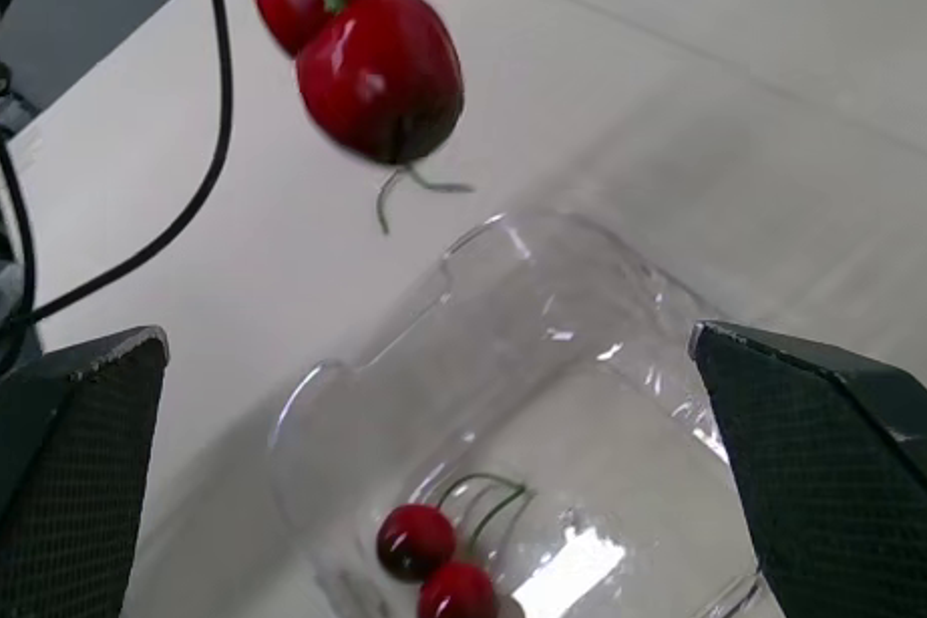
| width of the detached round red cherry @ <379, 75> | 1.2in. |
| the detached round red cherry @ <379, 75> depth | 5.4in. |
